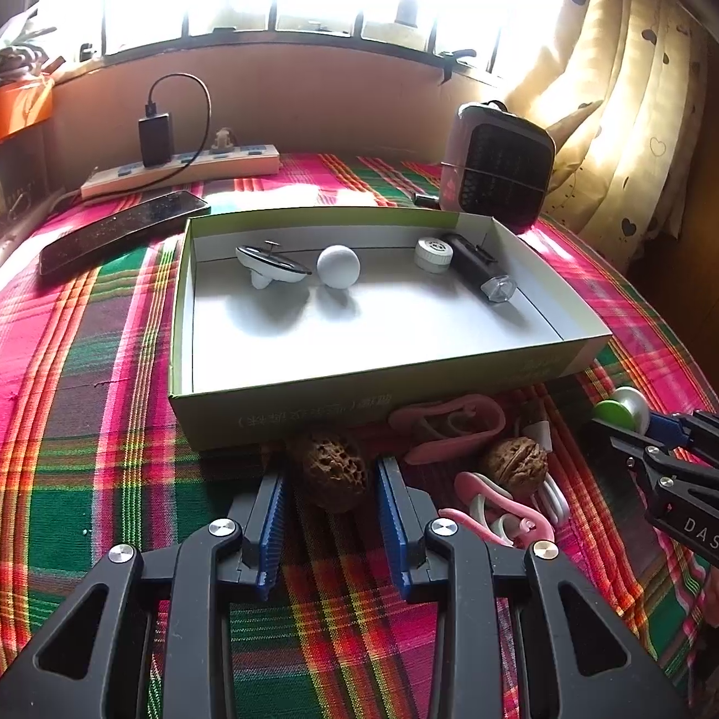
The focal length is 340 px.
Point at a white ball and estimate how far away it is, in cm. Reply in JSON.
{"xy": [338, 265], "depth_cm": 19.1}
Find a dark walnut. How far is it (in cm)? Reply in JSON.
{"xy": [329, 465], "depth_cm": 10.7}
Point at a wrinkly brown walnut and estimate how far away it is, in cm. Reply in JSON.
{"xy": [516, 463], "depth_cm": 11.4}
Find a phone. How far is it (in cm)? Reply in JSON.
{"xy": [114, 235], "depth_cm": 22.1}
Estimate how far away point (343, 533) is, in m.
0.115
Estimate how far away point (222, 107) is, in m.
0.391
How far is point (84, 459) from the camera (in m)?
0.118
